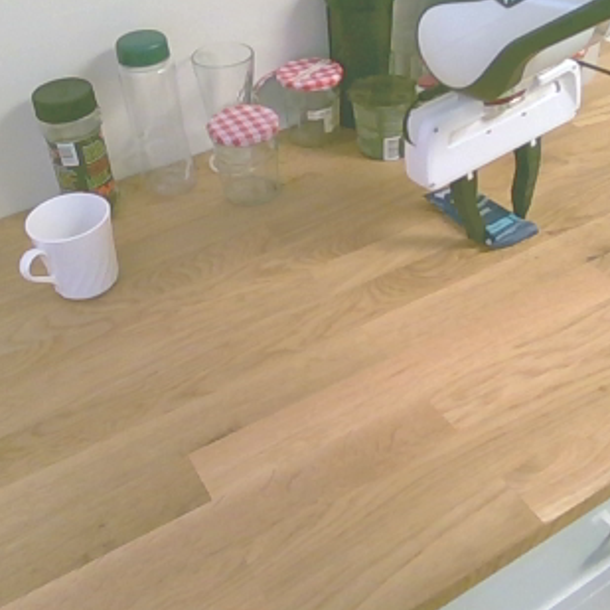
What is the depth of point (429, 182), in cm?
73.0
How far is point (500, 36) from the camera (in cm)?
53.1
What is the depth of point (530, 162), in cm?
79.9
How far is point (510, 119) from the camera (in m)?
0.748
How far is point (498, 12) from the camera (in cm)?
52.4
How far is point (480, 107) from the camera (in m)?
0.721
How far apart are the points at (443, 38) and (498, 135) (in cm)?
21.0
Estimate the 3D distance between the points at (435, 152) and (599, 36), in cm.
17.8
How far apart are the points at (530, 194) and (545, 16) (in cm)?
34.7
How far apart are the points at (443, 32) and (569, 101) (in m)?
0.274
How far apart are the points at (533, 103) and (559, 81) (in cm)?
3.5
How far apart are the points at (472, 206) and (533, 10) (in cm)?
30.5
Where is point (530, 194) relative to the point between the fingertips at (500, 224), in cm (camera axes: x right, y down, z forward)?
2.8, -3.1, -1.4
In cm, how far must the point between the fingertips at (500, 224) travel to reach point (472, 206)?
6.7
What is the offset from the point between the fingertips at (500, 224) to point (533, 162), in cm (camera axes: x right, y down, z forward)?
2.6, -6.2, -3.2
